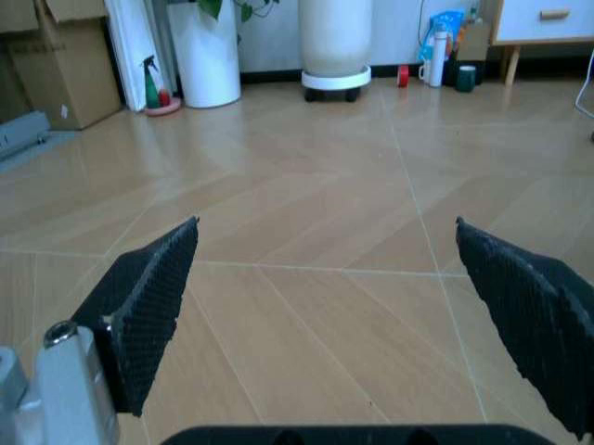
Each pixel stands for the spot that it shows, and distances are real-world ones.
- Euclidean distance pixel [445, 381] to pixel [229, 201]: 664 millimeters.
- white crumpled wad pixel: Not in this picture.
